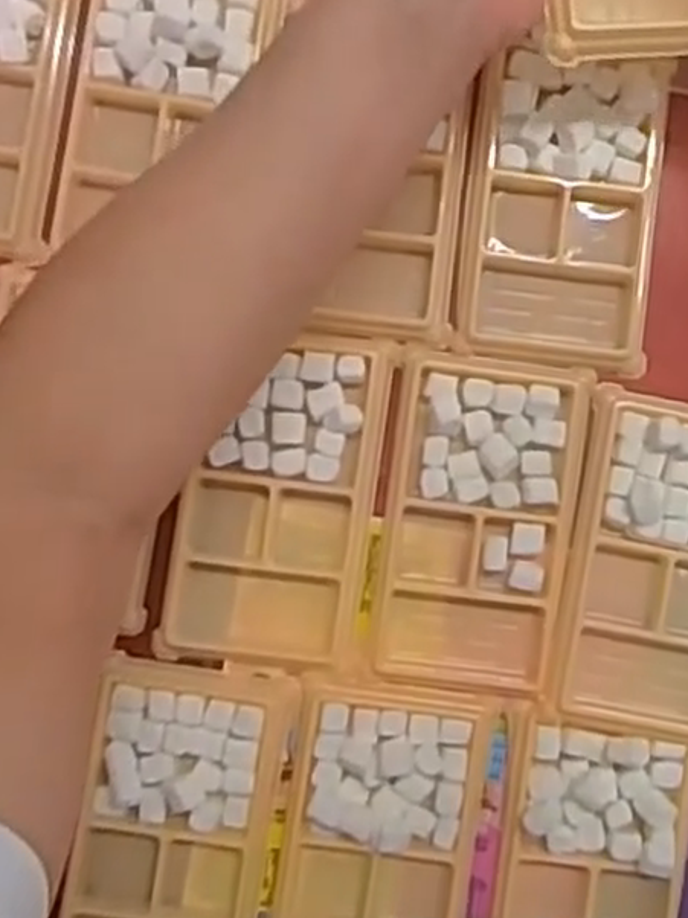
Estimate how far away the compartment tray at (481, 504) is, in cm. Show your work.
Edges: (501, 360), (455, 688)
True size ≈ 13.5 cm
Size in the image = sqrt((501 - 455)^2 + (688 - 360)^2) = 331 px
Focal length ≈ 1120 px
Distance from the camera = focal length * true size / size in the image = 1120 * 13.5 / 331 = 45.7 cm
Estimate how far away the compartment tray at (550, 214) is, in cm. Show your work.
Edges: (581, 65), (554, 362)
True size ≈ 12.3 cm
Size in the image = sqrt((581 - 554)^2 + (362 - 65)^2) = 298 px
Distance from the camera = focal length * true size / size in the image = 1120 * 12.3 / 298 = 46.2 cm
